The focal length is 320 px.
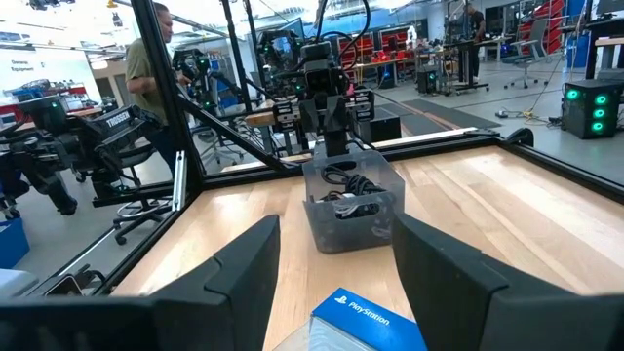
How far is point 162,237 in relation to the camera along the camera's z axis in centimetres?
57.0

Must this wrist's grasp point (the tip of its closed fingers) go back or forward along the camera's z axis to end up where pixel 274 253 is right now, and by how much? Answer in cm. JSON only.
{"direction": "back", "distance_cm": 2.2}

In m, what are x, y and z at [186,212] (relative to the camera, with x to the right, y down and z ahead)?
(-0.265, 0.075, 0.670)

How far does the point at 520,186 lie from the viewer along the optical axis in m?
0.515

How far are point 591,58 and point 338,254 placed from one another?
4.026m

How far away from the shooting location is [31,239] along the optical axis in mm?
2372

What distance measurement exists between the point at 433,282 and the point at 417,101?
4699 mm

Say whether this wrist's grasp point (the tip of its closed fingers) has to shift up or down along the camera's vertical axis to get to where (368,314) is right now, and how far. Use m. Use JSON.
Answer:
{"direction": "down", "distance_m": 0.080}

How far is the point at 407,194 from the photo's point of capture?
0.564 m

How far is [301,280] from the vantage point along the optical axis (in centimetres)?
38.4

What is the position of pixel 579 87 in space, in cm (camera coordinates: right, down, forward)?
(233.5, -77.9, 273.1)

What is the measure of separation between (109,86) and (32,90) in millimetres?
800

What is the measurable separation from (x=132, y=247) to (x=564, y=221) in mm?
698

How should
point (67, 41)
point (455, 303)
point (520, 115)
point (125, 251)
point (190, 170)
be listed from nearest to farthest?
point (455, 303), point (125, 251), point (190, 170), point (520, 115), point (67, 41)

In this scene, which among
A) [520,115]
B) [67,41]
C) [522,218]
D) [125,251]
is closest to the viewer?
[522,218]

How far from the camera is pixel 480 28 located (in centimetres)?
417.5

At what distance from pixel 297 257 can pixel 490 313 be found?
0.389 m

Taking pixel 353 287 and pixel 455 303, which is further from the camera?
pixel 353 287

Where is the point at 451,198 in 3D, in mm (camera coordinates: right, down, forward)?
(230, 36, 518)

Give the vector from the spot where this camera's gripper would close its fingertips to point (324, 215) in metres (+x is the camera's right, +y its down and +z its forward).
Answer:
(0.005, 0.032, 0.299)

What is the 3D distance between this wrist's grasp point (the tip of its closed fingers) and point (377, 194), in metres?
0.300

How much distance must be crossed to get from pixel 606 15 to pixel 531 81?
4.079 ft

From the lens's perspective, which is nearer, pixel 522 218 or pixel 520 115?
pixel 522 218

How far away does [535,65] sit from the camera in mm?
4387

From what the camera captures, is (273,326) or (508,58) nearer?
(273,326)

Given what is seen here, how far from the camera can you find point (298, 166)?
77.0cm

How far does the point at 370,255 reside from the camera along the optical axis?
1.344 ft
